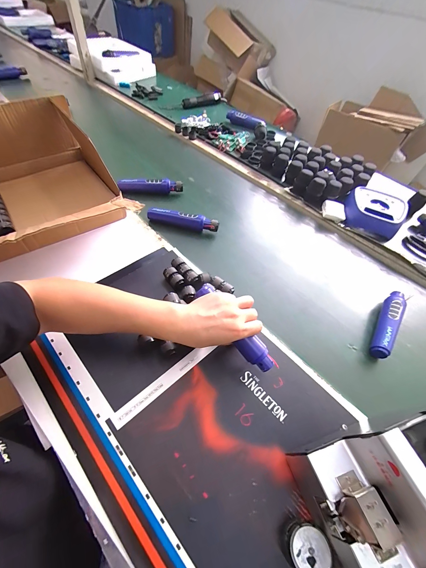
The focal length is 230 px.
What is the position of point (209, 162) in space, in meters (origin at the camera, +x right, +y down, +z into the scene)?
(-0.018, -0.422, 0.878)

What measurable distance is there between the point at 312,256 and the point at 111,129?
41.24 inches

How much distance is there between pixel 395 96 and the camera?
1.629 metres

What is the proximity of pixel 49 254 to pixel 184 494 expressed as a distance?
0.564 meters

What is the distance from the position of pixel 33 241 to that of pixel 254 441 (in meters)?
0.598

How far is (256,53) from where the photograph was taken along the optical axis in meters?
1.938

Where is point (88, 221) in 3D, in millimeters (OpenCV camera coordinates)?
(-306, -147, 570)

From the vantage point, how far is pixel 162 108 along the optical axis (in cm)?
112.5

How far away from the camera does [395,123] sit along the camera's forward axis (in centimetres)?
151.1

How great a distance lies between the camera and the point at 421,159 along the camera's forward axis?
1654 millimetres

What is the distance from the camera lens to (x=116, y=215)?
0.607 meters

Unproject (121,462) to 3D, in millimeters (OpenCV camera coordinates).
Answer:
(-130, 255, 302)

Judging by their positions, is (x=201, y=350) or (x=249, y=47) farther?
(x=249, y=47)

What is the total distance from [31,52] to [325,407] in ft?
8.479

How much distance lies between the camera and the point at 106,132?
109.9cm

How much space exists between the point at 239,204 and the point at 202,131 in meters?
0.433

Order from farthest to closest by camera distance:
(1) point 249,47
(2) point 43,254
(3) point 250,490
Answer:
(1) point 249,47, (2) point 43,254, (3) point 250,490

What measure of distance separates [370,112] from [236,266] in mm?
1640

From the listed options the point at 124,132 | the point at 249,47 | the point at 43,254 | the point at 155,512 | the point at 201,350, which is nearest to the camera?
the point at 155,512

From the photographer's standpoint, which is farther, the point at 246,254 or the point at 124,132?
the point at 124,132

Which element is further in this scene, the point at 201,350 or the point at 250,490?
the point at 201,350

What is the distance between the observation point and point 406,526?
0.234 meters

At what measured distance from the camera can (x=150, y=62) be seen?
1.320m
